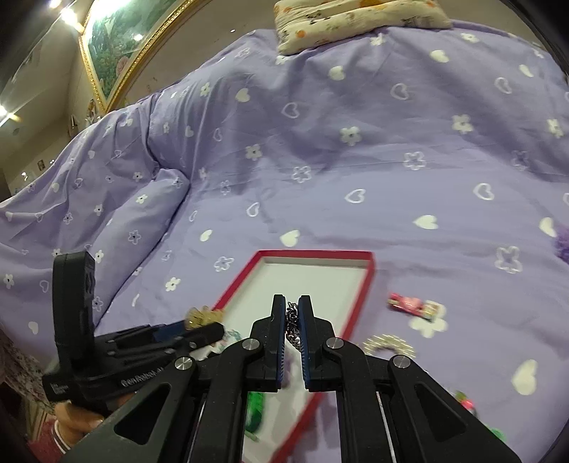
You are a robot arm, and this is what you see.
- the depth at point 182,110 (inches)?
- Estimated at 21.1 inches.
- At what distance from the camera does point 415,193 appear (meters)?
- I'd say 0.320 meters.
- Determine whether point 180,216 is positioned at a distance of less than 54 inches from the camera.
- yes
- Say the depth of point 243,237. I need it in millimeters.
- Roughly 465 millimeters from the viewpoint.
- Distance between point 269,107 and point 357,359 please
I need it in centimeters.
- 51.1 centimeters or so.
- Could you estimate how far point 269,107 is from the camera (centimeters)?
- That's 43.0 centimeters.
